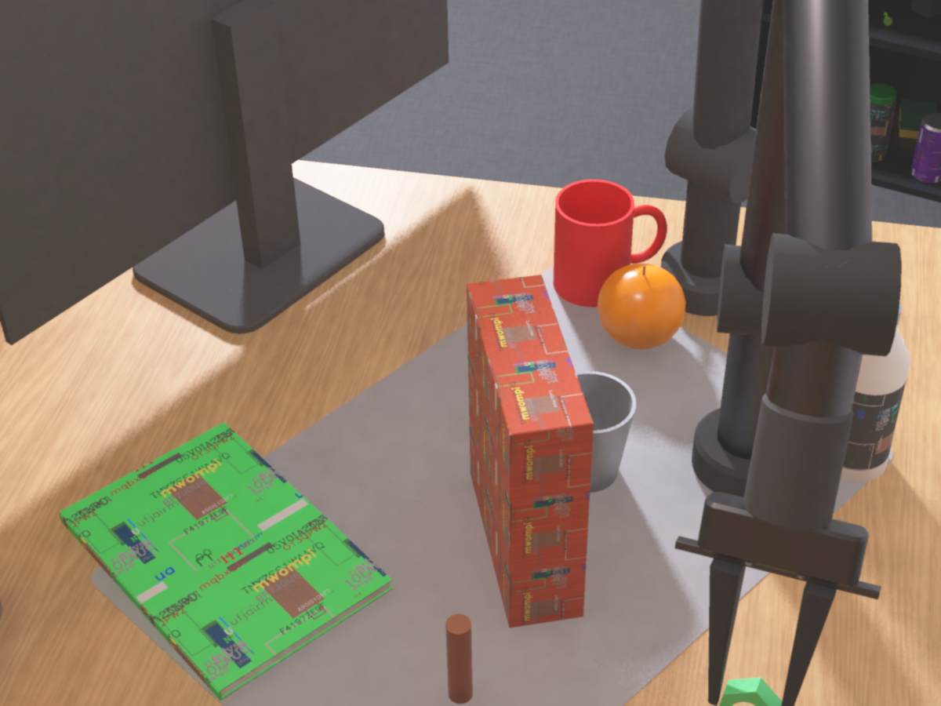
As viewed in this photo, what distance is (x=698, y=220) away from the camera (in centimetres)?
143.7

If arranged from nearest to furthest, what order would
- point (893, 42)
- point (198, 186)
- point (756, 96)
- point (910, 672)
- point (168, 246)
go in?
point (910, 672)
point (198, 186)
point (168, 246)
point (893, 42)
point (756, 96)

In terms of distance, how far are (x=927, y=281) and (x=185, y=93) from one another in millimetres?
735

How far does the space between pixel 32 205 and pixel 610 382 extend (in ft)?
1.662

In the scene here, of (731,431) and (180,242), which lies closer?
(731,431)

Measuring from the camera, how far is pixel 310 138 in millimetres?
1552

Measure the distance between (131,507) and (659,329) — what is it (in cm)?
49.2

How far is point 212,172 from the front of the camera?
1456 millimetres

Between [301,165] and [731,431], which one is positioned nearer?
[731,431]

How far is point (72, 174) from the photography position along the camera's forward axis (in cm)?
131.7

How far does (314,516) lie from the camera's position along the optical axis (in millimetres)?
1282

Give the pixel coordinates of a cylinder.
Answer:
(459,658)

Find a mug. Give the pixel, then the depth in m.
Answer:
[597,244], 1.448 m

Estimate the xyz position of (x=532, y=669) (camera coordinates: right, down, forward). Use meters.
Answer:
(0.047, 0.240, 1.175)

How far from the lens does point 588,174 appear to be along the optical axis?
3.043 m

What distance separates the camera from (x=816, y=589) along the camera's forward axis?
98.6cm

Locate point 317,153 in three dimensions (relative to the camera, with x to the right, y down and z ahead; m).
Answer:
(-0.307, -0.401, 3.112)

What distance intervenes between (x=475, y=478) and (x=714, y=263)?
1.112ft

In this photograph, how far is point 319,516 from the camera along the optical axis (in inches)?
50.46
